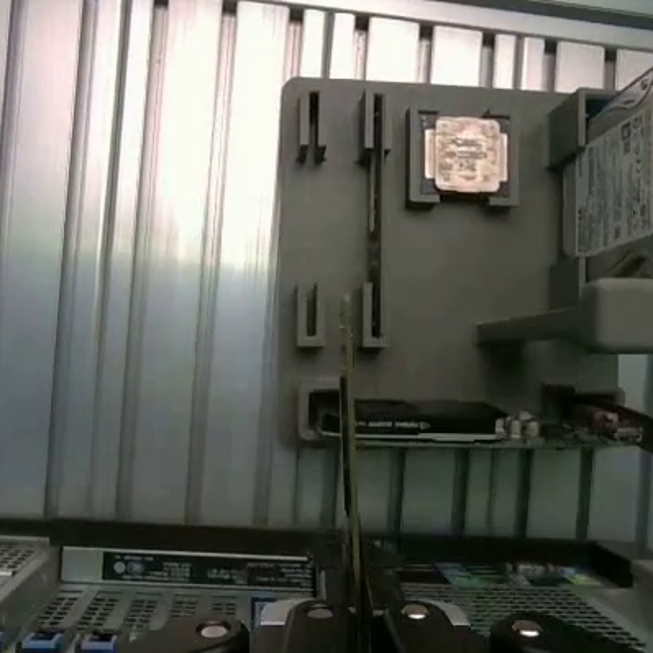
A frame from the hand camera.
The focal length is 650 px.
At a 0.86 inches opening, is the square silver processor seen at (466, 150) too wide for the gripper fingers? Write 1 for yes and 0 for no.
1
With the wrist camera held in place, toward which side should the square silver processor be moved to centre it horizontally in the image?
left
